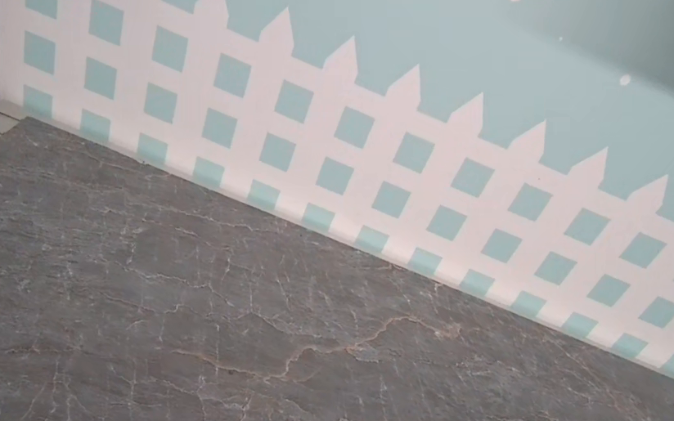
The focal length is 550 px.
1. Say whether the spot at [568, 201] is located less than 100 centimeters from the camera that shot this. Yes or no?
yes
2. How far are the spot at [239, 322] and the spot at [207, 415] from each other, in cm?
8.5 centimeters
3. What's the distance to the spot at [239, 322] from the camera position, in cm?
40.4 centimeters
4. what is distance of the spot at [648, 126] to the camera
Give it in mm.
503 millimeters
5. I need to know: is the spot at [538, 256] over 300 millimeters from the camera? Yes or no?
yes
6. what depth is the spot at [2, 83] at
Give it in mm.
538 millimeters
